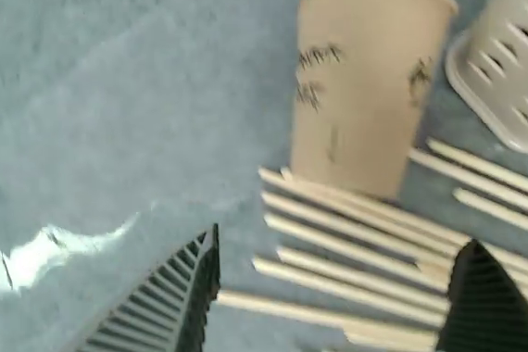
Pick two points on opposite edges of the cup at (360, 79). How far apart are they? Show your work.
Actual size ≈ 5.9 cm
Edge pixels: (297, 64), (426, 95)
Apparent size = √((426 − 297)² + (95 − 64)²) = 133 px
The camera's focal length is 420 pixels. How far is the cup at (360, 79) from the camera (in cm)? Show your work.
Distance = focal length × actual size / apparent size = 420 × 5.9 / 133 = 18.6 cm
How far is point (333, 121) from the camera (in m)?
0.18
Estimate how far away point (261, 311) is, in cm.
24.3
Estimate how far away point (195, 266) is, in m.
0.10
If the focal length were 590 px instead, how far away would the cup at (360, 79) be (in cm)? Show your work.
Distance = focal length × actual size / apparent size = 590 × 5.9 / 133 = 26.2 cm
